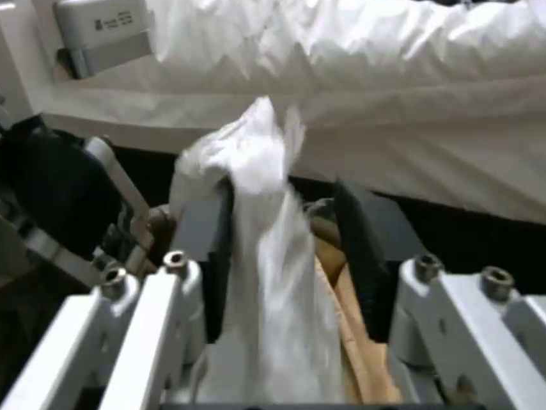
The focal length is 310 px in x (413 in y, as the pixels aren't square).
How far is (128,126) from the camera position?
0.476 m

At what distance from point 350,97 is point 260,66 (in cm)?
12.6

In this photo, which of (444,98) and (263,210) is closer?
(263,210)

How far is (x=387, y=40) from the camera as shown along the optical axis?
0.387m

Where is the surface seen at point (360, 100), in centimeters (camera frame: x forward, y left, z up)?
(41.8, -11.7, 10.5)

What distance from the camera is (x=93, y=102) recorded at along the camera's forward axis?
0.467 metres

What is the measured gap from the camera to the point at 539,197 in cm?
48.0

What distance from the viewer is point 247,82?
0.434 meters

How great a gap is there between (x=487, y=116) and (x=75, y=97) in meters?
0.599

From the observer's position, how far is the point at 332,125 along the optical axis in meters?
0.439

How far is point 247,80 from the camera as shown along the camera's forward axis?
0.434 metres

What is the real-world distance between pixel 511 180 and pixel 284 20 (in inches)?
15.01

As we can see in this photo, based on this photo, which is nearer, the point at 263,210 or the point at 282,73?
the point at 263,210

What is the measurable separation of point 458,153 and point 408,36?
0.522ft

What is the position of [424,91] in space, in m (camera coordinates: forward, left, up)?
(0.410, -0.198, 0.111)

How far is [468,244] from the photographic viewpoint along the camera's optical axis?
513 millimetres

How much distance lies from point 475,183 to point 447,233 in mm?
72

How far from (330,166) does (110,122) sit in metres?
0.346

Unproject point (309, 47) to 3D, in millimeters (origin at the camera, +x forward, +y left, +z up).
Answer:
(420, -49, 159)

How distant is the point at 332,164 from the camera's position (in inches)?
19.20
